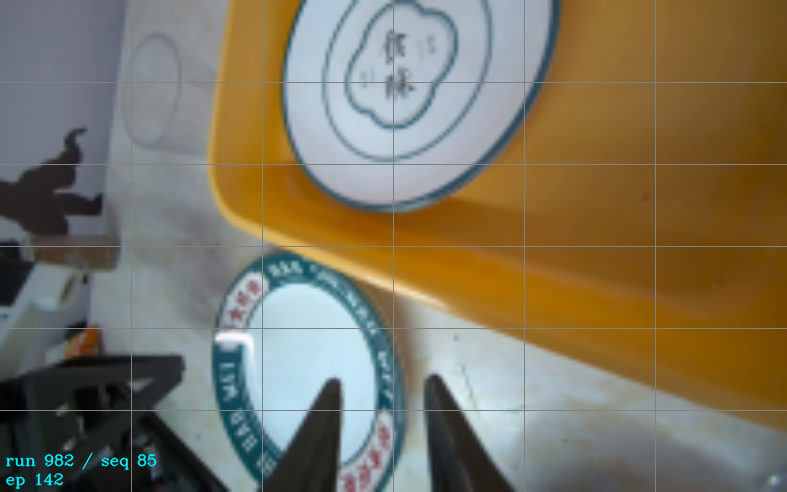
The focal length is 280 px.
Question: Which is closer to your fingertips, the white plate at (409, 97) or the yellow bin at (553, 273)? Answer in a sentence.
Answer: It would be the yellow bin.

